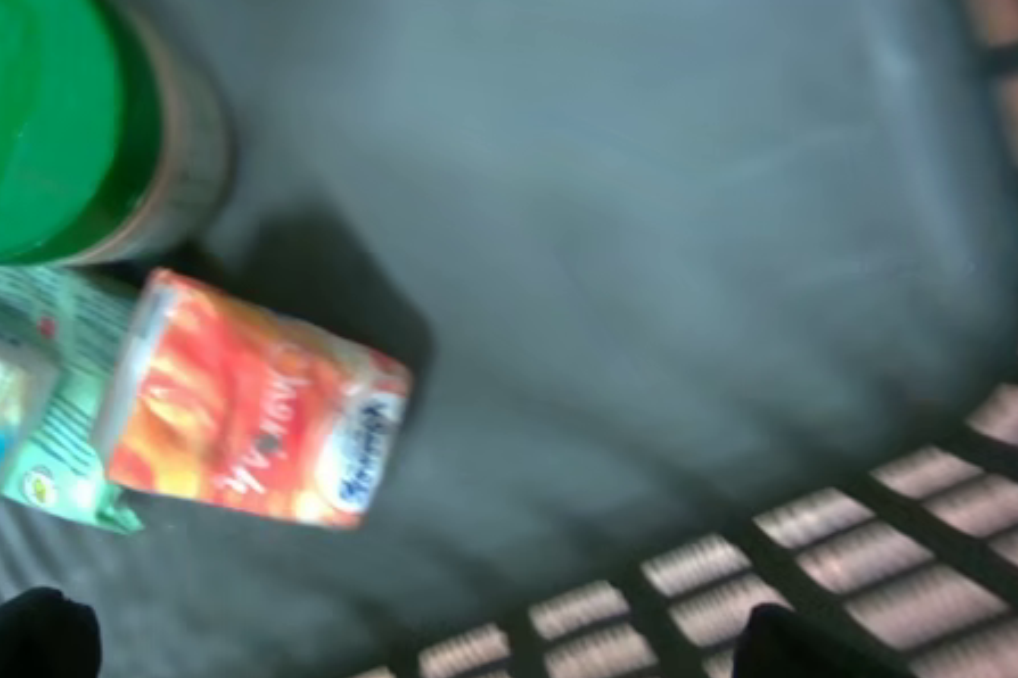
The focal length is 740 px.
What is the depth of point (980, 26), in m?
0.198
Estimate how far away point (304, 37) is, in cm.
21.7
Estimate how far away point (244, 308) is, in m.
0.190
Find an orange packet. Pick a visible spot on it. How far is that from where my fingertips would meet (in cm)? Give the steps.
Where the fingertips would meet: pixel (400, 634), depth ~ 9.5 cm
Orange packet: pixel (256, 406), depth ~ 18.8 cm
Forward = object depth - fingertip depth = 18.8 - 9.5 = 9.3 cm
Right of the fingertips ~ -3.7 cm
Down from the fingertips ~ -2.5 cm
Distance = sqrt(forward**2 + right**2 + down**2) = sqrt(9.3**2 + (-3.7)**2 + (-2.5)**2) = 10.3 cm
